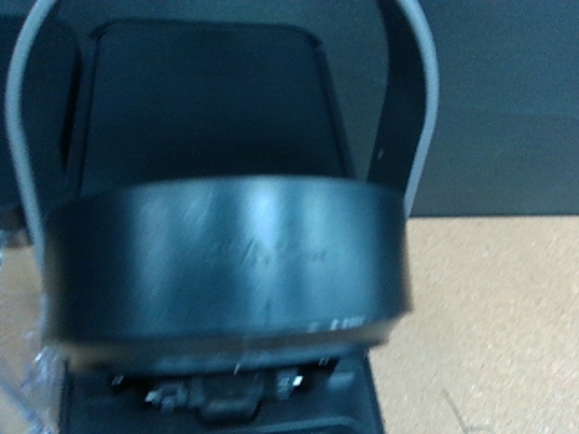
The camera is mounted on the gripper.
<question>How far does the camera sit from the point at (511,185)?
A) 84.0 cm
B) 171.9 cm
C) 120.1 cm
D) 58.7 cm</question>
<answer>D)</answer>
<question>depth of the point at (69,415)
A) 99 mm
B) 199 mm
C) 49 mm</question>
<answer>B)</answer>
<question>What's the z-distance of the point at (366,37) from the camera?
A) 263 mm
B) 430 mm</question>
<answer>B)</answer>
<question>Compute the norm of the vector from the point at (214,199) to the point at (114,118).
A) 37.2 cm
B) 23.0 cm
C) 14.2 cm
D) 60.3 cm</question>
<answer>C)</answer>
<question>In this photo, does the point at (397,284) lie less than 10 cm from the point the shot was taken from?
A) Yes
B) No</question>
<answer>B)</answer>
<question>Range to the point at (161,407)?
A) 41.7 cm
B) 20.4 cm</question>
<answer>B)</answer>
